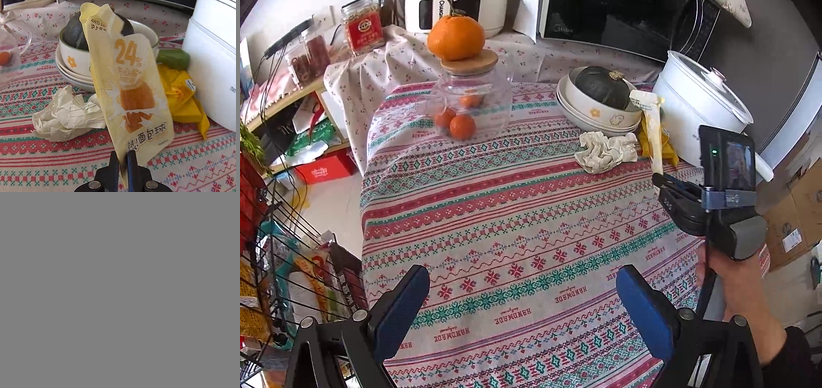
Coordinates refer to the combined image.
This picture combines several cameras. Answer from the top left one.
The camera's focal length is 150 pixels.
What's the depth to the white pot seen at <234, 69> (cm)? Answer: approx. 14.0 cm
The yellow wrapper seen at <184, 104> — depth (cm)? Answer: approx. 18.3 cm
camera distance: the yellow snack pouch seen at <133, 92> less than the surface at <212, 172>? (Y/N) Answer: Y
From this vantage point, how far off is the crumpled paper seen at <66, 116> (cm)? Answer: approx. 13.8 cm
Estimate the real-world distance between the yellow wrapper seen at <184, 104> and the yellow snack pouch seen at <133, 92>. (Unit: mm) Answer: approx. 107 mm
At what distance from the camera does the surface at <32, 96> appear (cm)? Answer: approx. 21.7 cm
